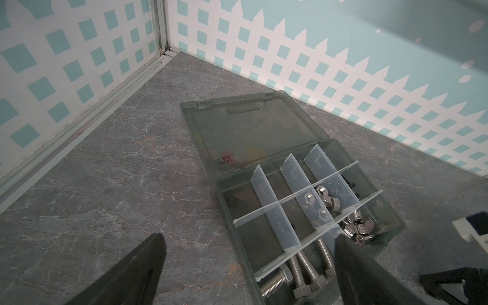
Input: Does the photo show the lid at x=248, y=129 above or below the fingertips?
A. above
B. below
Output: A
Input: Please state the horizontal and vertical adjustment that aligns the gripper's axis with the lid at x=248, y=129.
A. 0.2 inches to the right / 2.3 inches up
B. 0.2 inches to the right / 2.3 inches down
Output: B
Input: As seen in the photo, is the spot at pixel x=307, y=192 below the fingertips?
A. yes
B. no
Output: B
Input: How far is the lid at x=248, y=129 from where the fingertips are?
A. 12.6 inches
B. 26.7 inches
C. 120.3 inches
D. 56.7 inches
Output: A
